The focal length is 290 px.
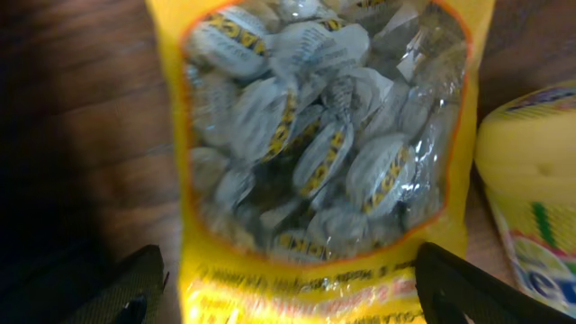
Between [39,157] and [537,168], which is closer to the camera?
[537,168]

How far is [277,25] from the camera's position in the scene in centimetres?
8.1

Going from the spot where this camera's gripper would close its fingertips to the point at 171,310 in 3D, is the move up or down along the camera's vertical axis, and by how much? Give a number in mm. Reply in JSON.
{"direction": "down", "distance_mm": 30}

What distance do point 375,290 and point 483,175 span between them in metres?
0.05

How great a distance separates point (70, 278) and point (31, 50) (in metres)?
0.09

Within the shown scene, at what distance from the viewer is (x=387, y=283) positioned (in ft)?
0.28

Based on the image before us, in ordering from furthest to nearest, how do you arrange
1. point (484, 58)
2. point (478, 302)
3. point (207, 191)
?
1. point (484, 58)
2. point (207, 191)
3. point (478, 302)

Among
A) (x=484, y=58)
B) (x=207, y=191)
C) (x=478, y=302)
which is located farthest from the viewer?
(x=484, y=58)

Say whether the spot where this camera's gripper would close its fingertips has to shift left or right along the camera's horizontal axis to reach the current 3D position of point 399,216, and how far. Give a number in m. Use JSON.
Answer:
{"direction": "right", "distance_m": 0.032}

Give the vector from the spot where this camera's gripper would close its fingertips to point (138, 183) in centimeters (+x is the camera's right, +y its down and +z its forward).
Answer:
(-6.0, -2.6, 2.3)

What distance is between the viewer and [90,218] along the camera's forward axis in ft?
0.40

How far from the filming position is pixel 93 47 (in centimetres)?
11.1

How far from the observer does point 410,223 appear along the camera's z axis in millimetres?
82

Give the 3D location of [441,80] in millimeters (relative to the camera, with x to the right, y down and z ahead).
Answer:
(43, -22, 80)

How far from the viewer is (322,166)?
0.08m

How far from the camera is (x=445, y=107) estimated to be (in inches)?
3.16

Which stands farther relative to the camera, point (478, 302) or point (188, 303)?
point (188, 303)

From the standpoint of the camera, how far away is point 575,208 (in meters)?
0.07

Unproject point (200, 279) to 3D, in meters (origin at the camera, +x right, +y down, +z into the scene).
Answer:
(-0.026, 0.036, 0.089)

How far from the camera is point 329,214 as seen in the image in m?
0.08

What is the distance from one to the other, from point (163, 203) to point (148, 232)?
14mm

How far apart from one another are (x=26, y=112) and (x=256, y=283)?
114mm

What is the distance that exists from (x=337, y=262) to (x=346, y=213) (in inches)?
0.56

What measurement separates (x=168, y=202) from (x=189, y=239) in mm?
35

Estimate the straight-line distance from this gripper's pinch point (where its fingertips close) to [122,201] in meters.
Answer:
0.07

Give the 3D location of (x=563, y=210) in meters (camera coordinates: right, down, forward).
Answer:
(0.067, 0.012, 0.069)

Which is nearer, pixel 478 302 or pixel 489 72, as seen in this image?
pixel 478 302
